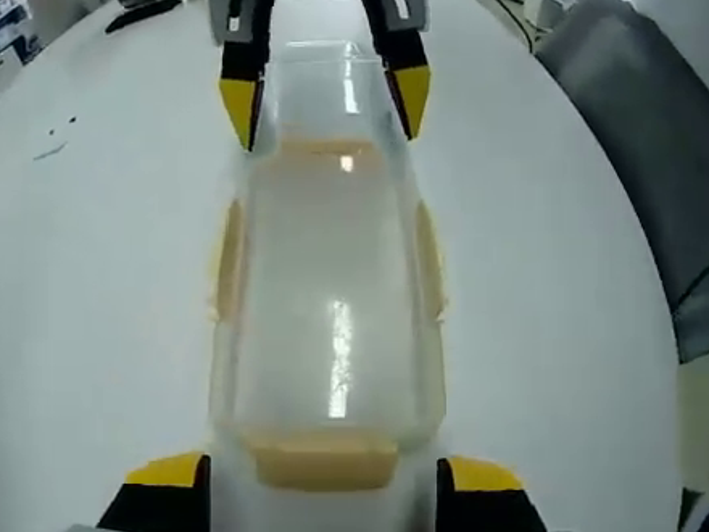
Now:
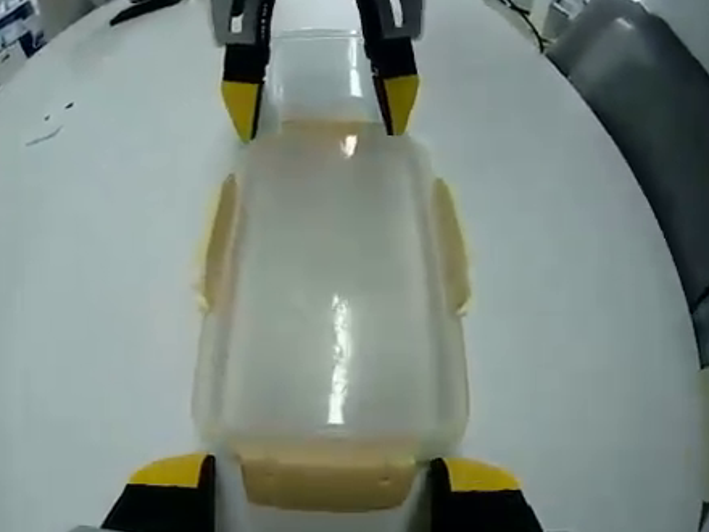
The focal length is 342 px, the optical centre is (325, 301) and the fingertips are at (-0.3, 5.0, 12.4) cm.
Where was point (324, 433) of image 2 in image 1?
[323, 425]
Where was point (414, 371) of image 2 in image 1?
[400, 371]
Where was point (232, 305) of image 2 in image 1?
[241, 314]
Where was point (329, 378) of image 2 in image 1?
[328, 377]
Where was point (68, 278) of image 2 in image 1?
[84, 289]
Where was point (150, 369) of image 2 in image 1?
[166, 372]
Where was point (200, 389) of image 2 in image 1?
[215, 388]
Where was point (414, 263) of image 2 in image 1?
[398, 277]
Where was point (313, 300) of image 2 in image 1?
[314, 308]
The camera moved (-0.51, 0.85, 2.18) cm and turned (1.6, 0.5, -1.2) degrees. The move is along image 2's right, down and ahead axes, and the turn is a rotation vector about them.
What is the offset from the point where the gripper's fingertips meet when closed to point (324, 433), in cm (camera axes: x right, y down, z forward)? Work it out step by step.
In image 1: (323, 425)
Lens distortion: small
Corrected for the turn = (323, 425) rotated by (-1.6, -0.5, 1.2) degrees = (317, 436)
Parallax in x = 317 - 324 = -7 px, too small to triangulate
Depth by eye ~ 12.5 cm
Right of the camera ~ 0.0 cm
Down from the camera ~ 5.1 cm
Offset = (right, down, depth) - fingertips = (0.0, 5.1, 12.5) - (-0.3, 5.0, 12.4) = (0.3, 0.1, 0.1) cm
Between the fingers? yes
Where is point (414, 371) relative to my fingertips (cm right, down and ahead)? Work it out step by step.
In image 1: (400, 371)
Lens distortion: too large to triangulate
Depth by eye ~ 13.7 cm
Right of the camera ~ 3.7 cm
Down from the camera ~ 2.9 cm
Offset = (right, down, depth) - fingertips = (3.7, 2.9, 13.7) - (-0.3, 5.0, 12.4) = (4.0, -2.1, 1.3) cm
Between the fingers? no
